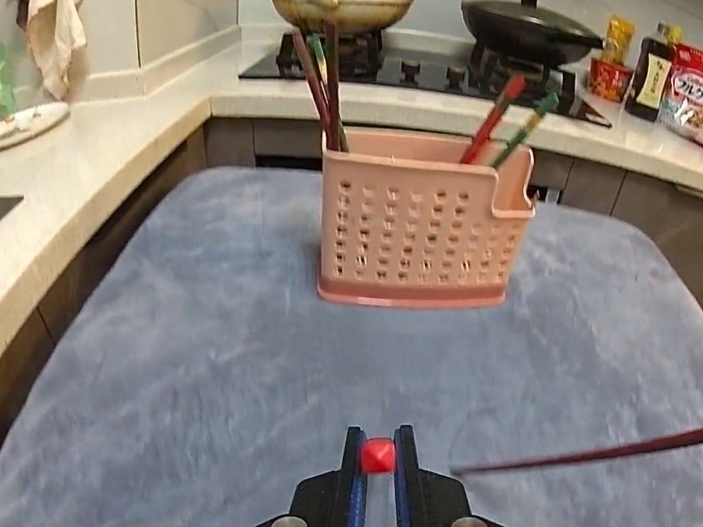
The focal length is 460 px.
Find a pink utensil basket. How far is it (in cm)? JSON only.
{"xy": [417, 227], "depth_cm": 37.0}
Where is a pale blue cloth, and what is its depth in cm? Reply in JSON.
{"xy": [206, 382], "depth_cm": 33.7}
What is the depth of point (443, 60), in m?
1.026
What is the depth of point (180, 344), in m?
0.360
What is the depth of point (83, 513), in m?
0.242
